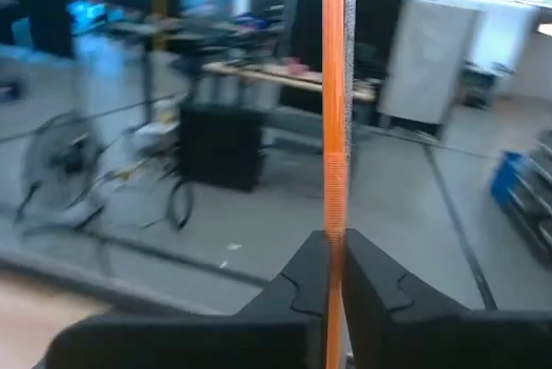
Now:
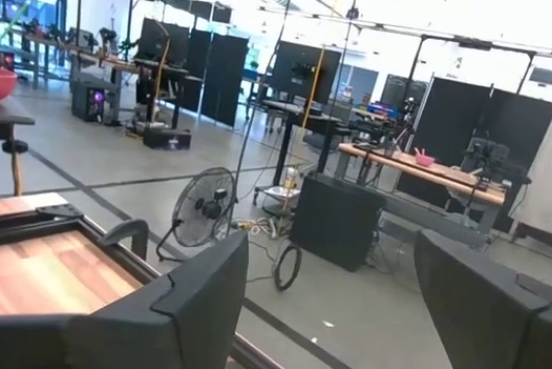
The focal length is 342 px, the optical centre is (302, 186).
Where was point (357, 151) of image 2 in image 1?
[228, 70]
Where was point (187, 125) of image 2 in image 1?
[10, 71]
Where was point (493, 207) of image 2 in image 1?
[365, 105]
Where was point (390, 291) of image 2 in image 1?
[288, 202]
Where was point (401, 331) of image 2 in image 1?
[302, 234]
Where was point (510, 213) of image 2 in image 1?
[377, 108]
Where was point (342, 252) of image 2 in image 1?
[235, 177]
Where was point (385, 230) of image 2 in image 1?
[273, 146]
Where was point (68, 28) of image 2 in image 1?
out of view
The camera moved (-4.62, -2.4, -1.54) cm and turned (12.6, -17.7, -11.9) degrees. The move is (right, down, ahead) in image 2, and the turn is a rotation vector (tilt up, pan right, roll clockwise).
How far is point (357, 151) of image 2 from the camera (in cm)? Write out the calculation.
Match in image 1: (228, 70)
Lens distortion: small
With the camera's turn undone = (228, 70) rotated by (-12.6, 17.7, 11.9) degrees = (352, 149)
Shift in x = 352 - 357 = -5 px, too small to triangulate
Depth by eye ≈ 269.1 cm
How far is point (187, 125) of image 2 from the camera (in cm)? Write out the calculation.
Match in image 1: (10, 71)
Lens distortion: small
With the camera's turn undone = (10, 71) rotated by (-12.6, 17.7, 11.9) degrees = (183, 127)
Shift in x = 183 - 187 = -4 px, too small to triangulate
Depth by eye ≈ 496.6 cm
